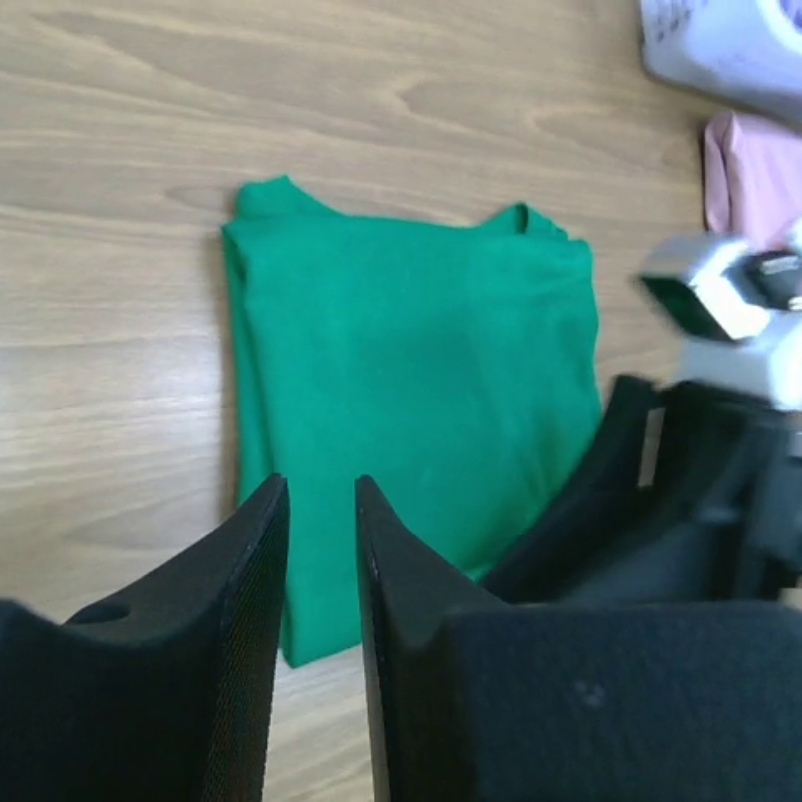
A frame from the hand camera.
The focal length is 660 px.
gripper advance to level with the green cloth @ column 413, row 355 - 15.0 centimetres
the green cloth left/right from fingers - right: 4.1 centimetres
